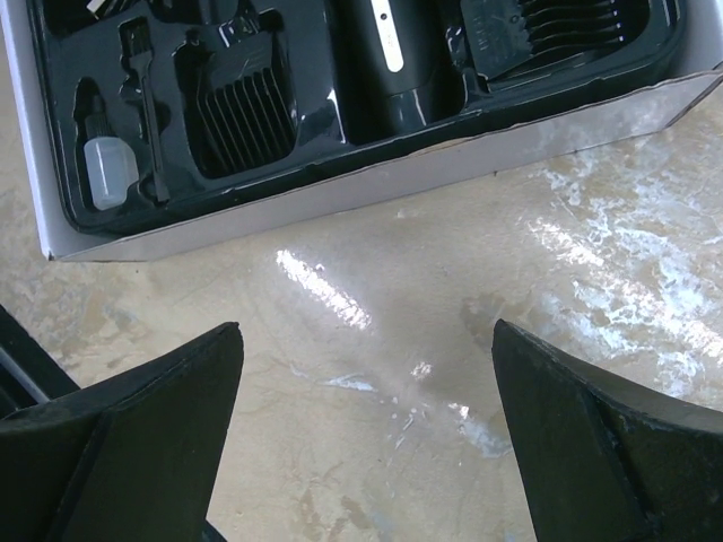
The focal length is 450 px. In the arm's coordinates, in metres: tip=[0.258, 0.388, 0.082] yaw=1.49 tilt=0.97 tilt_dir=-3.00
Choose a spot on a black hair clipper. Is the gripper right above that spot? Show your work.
Black hair clipper: pixel (398, 47)
Where the gripper would land: (410, 323)
Error right in the picture: about 0.007 m, ignoring height (the point only appears left of the landing spot because of the viewpoint)
Error up in the picture: about 0.107 m
Picture right, in the arm's axes = (cos(yaw), sin(yaw)) = (cos(1.49), sin(1.49)) = (0.081, 0.997)
Picture up, in the arm's axes = (-sin(yaw), cos(yaw)) = (-0.997, 0.081)
Move = error right * picture right + error up * picture up = 0.007 * (0.081, 0.997) + 0.107 * (-0.997, 0.081) = (-0.106, 0.016) m
Goal = tip + move = (0.258, 0.388) + (-0.106, 0.016) = (0.152, 0.404) m
Distance to move = sqrt((-0.106)^2 + 0.016^2) = 0.107 m
Lined up (within 0.02 m)? 0.107 >= 0.02, so no
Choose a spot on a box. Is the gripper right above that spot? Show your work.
Box: pixel (649, 110)
Where the gripper would land: (410, 323)
Error right in the picture: about 0.094 m
Error up in the picture: about 0.077 m
Picture right, in the arm's axes = (cos(yaw), sin(yaw)) = (cos(1.49), sin(1.49)) = (0.081, 0.997)
Picture up, in the arm's axes = (-sin(yaw), cos(yaw)) = (-0.997, 0.081)
Move = error right * picture right + error up * picture up = 0.094 * (0.081, 0.997) + 0.077 * (-0.997, 0.081) = (-0.069, 0.100) m
Goal = tip + move = (0.258, 0.388) + (-0.069, 0.100) = (0.189, 0.488) m
Distance to move = sqrt((-0.069)^2 + 0.100^2) = 0.121 m
Lined up (within 0.02 m)? 0.121 >= 0.02, so no
